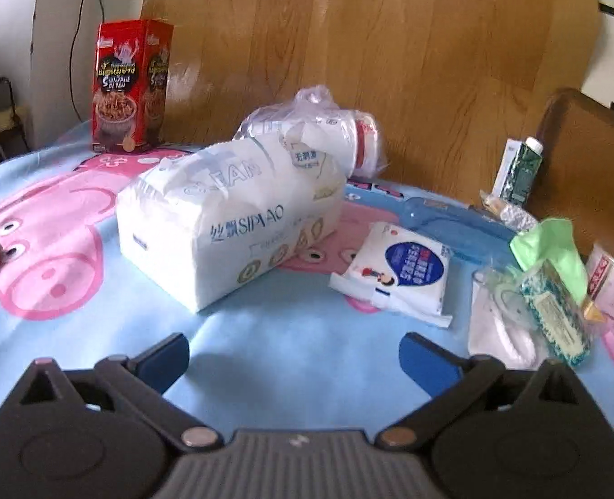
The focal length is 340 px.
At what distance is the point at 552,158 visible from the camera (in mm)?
403

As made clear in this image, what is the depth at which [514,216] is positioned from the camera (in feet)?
1.078

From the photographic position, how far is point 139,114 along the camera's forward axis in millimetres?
377

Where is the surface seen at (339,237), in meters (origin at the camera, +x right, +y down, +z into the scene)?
(0.026, -0.009, 0.275)

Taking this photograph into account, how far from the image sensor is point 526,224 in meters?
0.329

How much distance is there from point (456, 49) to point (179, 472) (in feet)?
1.723

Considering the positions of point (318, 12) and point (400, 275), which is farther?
point (318, 12)

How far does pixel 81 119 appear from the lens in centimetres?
53.5

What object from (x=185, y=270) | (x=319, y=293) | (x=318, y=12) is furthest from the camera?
(x=318, y=12)

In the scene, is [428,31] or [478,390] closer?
[478,390]

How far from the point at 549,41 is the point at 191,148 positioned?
557 mm

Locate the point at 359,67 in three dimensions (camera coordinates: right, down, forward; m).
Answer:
(0.078, -0.267, 0.440)

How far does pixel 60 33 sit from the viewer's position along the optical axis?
0.403 m

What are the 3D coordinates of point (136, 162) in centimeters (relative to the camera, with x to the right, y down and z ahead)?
(-20.9, -10.9, 36.8)

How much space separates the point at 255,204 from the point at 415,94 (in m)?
0.376

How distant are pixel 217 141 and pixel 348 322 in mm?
435

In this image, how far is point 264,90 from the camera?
48.8 cm

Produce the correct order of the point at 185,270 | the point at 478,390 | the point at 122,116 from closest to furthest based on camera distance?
the point at 478,390 < the point at 185,270 < the point at 122,116

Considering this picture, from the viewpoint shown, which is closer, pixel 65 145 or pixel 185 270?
pixel 185 270

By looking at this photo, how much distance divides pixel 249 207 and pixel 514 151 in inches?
15.58

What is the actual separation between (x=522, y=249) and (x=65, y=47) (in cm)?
77.6

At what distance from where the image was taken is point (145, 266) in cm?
19.1

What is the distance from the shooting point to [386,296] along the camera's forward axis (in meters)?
0.196
